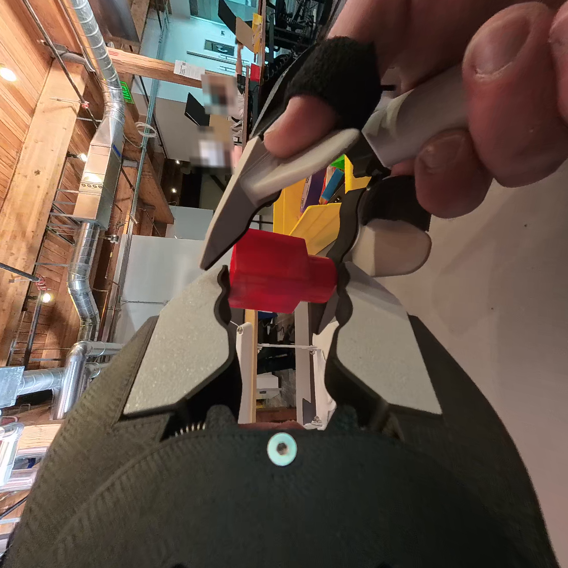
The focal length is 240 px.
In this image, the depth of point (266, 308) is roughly 129 millimeters.
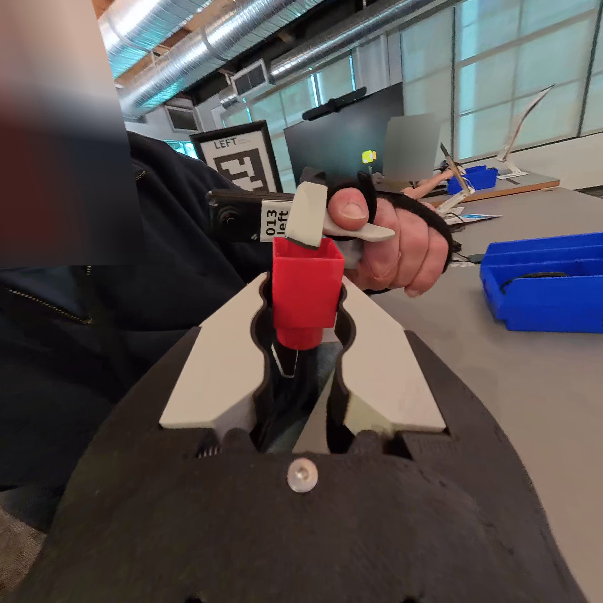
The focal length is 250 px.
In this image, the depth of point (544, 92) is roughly 1612 millimeters.
